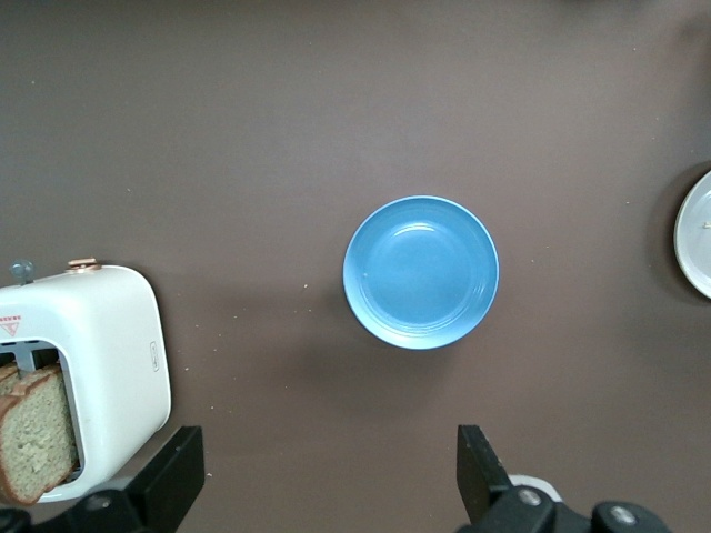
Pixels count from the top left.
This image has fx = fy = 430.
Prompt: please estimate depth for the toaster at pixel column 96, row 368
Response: roughly 42.6 centimetres

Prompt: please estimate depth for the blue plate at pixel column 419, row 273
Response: roughly 56.8 centimetres

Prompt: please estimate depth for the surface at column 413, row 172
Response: roughly 55.6 centimetres

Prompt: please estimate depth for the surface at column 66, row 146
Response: roughly 54.3 centimetres

